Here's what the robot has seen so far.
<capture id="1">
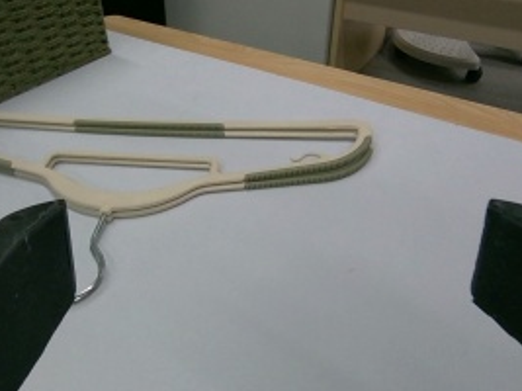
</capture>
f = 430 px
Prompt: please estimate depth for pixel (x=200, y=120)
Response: 421 millimeters

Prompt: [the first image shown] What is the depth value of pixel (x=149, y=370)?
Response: 228 millimeters

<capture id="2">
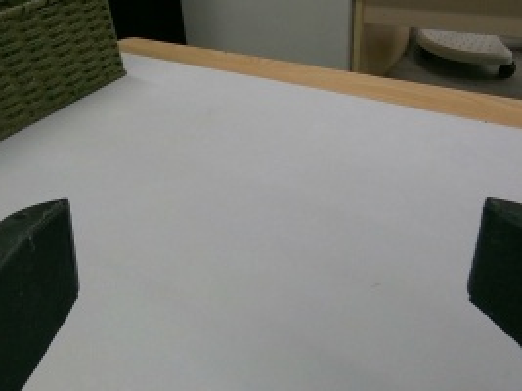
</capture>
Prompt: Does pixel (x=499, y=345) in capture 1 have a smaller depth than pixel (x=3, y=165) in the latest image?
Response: yes

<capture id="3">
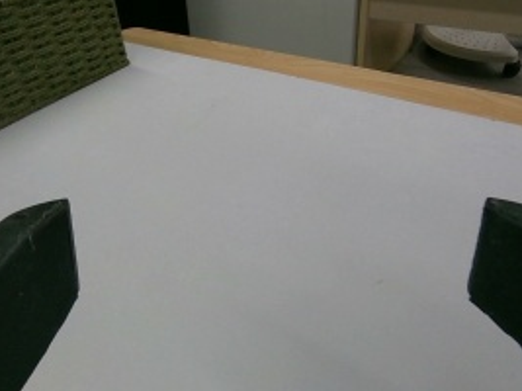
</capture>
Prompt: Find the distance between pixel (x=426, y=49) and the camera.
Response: 1929 millimeters

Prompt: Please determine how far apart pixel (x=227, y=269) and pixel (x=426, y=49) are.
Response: 1950 millimeters

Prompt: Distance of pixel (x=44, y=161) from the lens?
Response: 386 millimeters

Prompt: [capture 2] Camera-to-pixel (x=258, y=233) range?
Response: 305 millimeters

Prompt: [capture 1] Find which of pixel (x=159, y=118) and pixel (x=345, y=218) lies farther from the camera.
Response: pixel (x=159, y=118)

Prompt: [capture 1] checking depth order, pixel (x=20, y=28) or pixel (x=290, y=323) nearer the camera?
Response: pixel (x=290, y=323)

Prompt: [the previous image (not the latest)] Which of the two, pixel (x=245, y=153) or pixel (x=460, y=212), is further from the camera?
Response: pixel (x=245, y=153)

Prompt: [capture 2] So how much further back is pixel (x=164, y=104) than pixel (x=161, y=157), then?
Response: 83 millimeters

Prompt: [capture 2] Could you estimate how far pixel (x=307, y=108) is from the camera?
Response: 438 millimeters

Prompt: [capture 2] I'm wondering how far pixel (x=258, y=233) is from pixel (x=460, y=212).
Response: 142 millimeters

